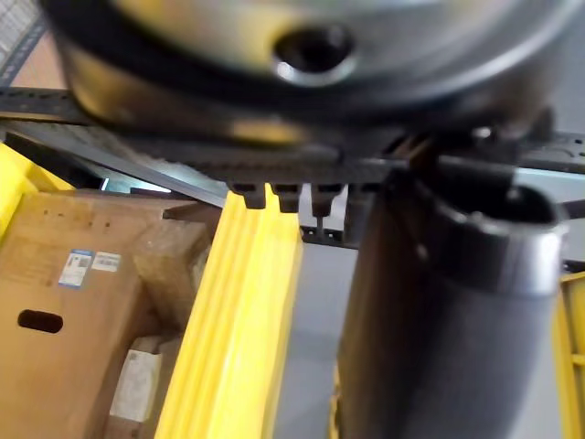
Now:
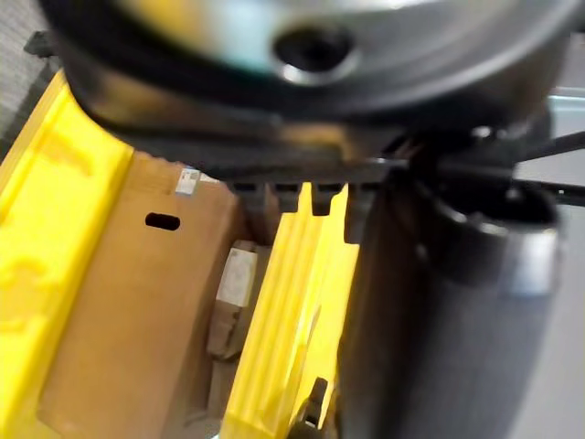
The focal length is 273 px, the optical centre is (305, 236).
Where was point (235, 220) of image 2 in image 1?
[133, 318]
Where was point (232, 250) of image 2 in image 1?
[130, 352]
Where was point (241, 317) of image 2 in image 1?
[141, 435]
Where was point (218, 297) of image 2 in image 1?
[113, 412]
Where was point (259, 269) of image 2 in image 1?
[164, 372]
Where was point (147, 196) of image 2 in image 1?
[22, 287]
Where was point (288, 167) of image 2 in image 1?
on the gripper
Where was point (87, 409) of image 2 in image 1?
out of view
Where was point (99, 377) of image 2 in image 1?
out of view
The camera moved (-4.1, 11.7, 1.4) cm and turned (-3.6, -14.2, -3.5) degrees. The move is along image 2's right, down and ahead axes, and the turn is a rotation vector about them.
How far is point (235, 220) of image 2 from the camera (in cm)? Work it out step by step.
Same point in image 1: (133, 318)
Lens distortion: small
With the camera's turn undone = (133, 318) rotated by (3.6, 14.2, 3.5) degrees = (214, 284)
Shift in y = 284 - 220 = 64 px
Pixels from centre = 284 - 236 = 48 px
Depth = (focal length * move down - pixels from centre * move ahead) / shift = (273 * 11.7 - 48 * 1.4) / 64 = (3194.1 - 67.2) / 64 = 3126.9 / 64 = 48.9 cm
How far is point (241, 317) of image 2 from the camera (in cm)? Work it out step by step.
Same point in image 1: (141, 435)
Lens distortion: small
With the camera's turn undone = (141, 435) rotated by (3.6, 14.2, 3.5) degrees = (218, 384)
Shift in y = 384 - 317 = 67 px
Pixels from centre = 384 - 236 = 148 px
Depth = (focal length * move down - pixels from centre * move ahead) / shift = (273 * 11.7 - 148 * 1.4) / 67 = (3194.1 - 207.2) / 67 = 2986.9 / 67 = 44.6 cm
